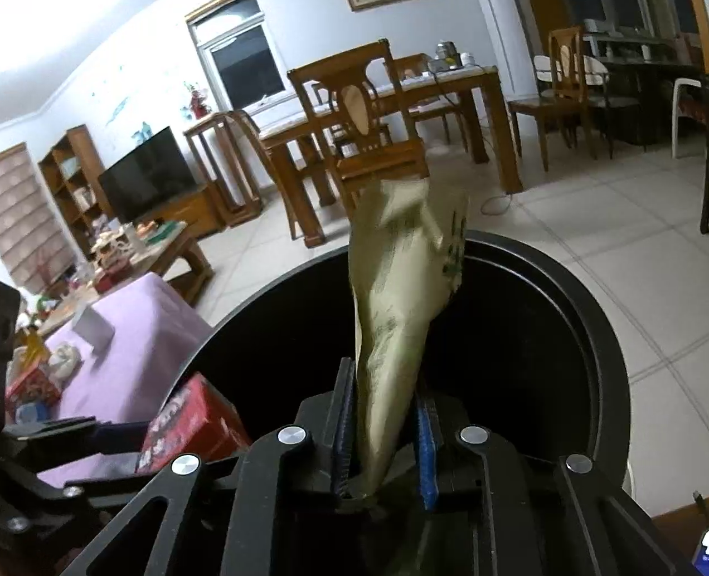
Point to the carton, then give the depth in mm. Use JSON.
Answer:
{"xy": [197, 423], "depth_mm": 151}

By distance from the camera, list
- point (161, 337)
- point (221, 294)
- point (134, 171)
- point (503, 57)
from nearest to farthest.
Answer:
point (161, 337), point (221, 294), point (503, 57), point (134, 171)

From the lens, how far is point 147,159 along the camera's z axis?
9.690 feet

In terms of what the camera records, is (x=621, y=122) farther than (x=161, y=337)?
Yes

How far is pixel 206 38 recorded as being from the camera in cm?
268.2

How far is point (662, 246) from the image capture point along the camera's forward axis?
1079mm

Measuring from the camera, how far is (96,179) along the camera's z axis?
3068mm

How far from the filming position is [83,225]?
10.815ft

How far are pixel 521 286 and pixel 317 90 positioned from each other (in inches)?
132.40

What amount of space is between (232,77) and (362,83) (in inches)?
101.46

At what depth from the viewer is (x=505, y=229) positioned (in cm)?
160.3

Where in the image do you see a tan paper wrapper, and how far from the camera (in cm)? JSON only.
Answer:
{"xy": [403, 295], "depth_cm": 10.6}

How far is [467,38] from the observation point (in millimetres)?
2636

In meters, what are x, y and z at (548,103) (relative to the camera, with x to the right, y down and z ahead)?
(1.373, -1.348, 1.946)

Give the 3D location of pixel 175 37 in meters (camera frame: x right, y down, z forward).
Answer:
(-1.939, -2.619, 2.555)

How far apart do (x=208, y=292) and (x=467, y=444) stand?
2.376 meters

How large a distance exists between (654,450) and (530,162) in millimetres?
2190

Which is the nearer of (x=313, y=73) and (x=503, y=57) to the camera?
(x=313, y=73)

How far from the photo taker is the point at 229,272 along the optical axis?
2.363m
